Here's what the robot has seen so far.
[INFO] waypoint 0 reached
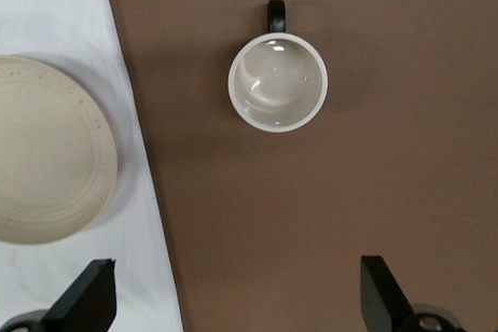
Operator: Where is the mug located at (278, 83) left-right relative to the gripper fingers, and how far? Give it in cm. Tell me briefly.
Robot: My estimate is 2.9 cm right.
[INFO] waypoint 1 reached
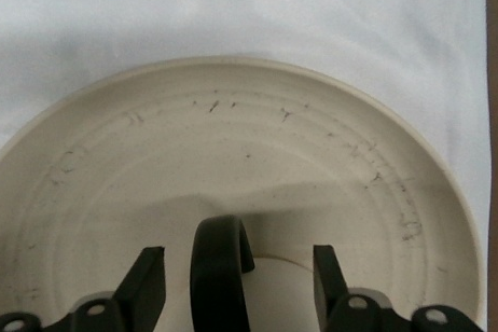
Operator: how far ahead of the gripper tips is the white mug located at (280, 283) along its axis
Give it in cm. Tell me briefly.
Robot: 1.0 cm ahead.
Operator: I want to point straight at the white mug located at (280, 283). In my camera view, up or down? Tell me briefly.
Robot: Go down to aim at the white mug located at (280, 283).
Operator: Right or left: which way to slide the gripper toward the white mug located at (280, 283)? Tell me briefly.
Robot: I'd say right.
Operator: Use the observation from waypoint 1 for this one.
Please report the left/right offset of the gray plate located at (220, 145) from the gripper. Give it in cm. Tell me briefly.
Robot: Around 0.9 cm left.
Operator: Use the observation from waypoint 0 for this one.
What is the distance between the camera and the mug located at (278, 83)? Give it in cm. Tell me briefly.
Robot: Looks like 48.1 cm.
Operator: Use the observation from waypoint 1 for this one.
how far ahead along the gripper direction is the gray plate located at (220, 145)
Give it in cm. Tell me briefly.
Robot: Around 2.5 cm to go.
